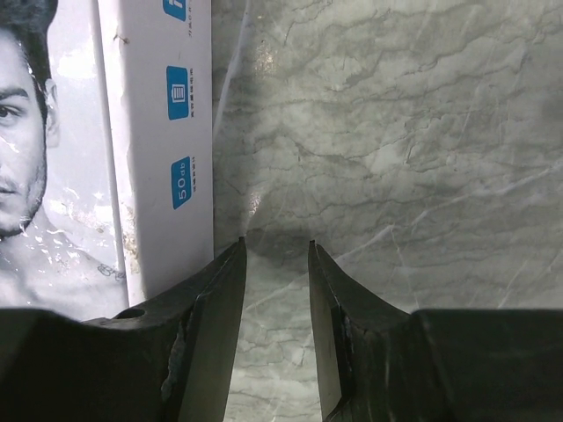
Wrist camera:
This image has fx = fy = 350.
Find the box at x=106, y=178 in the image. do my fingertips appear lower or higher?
lower
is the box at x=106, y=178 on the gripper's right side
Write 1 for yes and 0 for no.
0
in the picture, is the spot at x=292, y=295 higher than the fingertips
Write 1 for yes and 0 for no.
0
